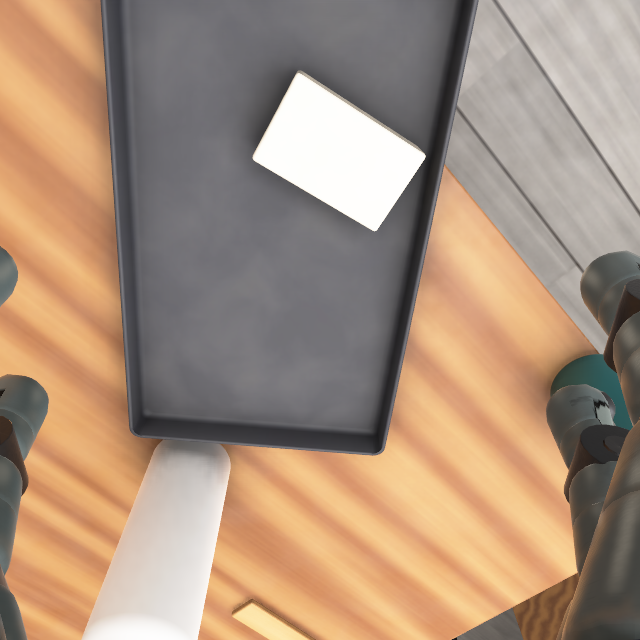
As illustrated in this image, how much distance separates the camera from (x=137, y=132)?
0.31 m

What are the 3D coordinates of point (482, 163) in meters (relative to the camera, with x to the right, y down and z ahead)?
(0.315, -0.304, 1.059)

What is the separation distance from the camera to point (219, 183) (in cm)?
32.2

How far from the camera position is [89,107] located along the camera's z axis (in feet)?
1.00

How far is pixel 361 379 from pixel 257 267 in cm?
11.0

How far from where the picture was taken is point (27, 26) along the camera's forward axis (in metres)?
0.29

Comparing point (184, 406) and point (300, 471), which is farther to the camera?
point (300, 471)

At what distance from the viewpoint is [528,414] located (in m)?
0.41

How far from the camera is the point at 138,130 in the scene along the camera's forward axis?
30.8 cm

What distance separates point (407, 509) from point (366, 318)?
0.18m

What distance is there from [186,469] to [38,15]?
0.28m

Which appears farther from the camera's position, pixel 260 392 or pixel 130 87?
pixel 260 392

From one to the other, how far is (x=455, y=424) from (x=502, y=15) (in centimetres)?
83.3

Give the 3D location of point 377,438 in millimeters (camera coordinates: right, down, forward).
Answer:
(42, 87, 402)

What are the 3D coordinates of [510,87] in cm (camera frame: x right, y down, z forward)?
(34.8, -42.4, 99.6)

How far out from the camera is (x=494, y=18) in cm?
94.5

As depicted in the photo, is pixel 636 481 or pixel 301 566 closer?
pixel 636 481

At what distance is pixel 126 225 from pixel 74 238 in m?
0.04

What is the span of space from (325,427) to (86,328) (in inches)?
7.17

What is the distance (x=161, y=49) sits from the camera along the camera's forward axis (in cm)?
28.9

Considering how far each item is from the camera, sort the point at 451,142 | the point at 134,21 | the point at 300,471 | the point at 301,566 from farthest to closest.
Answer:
1. the point at 451,142
2. the point at 301,566
3. the point at 300,471
4. the point at 134,21

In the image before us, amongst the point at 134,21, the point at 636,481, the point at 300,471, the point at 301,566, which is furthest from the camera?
the point at 301,566

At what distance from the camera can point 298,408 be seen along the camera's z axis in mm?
399
